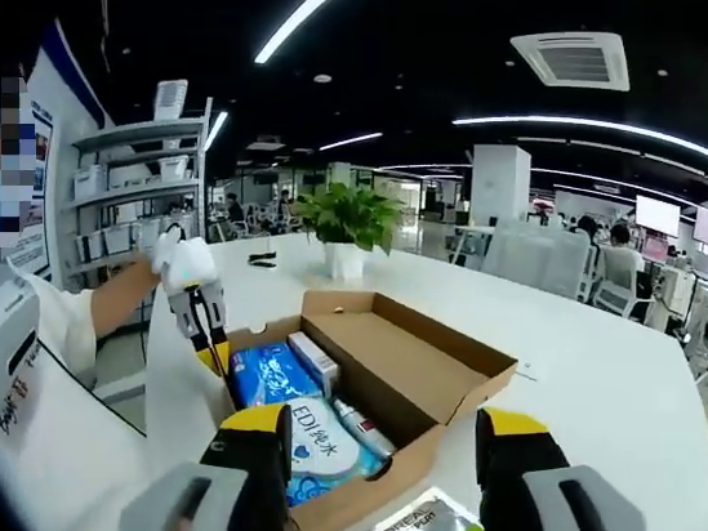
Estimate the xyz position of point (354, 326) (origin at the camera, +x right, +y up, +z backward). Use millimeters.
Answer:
(0, -97, -425)

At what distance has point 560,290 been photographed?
0.823m

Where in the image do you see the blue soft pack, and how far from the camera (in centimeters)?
(270, 369), 33.1 centimeters

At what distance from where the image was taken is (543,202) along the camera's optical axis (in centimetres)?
438.1

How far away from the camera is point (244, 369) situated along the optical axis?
0.326 m

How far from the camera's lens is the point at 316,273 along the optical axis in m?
0.998

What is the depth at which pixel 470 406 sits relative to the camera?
0.703 ft

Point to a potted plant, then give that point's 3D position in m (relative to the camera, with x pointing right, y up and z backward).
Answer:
[351, 223], at (-0.009, 0.134, -0.859)

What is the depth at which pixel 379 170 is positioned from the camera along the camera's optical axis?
5483 mm

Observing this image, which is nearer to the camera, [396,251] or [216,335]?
[216,335]

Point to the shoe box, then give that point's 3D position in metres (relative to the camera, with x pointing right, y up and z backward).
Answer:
[392,374], at (0.043, -0.124, -0.290)

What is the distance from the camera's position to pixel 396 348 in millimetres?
371

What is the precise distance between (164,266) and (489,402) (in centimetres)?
47.8

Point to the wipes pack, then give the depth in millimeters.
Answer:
(321, 445), 208 millimeters

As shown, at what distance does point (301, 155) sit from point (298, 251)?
15.281ft

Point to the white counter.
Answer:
(611, 374)

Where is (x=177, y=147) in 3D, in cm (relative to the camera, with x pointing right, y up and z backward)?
(-207.5, 140.7, -245.6)

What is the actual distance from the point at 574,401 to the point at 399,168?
5.616 meters

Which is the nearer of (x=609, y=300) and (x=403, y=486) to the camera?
(x=403, y=486)

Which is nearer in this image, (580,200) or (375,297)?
(375,297)

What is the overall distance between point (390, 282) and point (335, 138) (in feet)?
16.012

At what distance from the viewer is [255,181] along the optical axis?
5.172 metres
